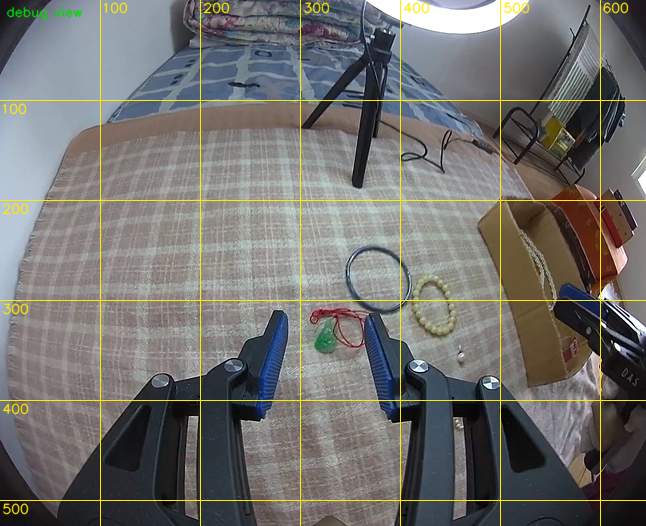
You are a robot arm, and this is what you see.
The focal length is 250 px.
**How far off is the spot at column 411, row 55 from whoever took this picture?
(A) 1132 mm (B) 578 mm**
(A)

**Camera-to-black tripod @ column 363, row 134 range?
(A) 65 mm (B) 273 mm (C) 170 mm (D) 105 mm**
(B)

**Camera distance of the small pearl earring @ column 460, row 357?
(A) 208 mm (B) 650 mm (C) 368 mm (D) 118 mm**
(A)

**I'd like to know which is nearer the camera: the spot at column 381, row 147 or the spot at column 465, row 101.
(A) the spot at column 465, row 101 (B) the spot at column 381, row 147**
(B)

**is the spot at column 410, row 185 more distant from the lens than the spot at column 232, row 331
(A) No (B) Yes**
(B)

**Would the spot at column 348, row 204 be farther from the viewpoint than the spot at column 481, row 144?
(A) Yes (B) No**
(B)

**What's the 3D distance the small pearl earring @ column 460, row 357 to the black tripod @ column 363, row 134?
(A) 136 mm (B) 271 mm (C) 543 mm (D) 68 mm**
(B)

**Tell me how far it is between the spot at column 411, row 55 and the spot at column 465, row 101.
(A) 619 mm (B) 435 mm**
(A)

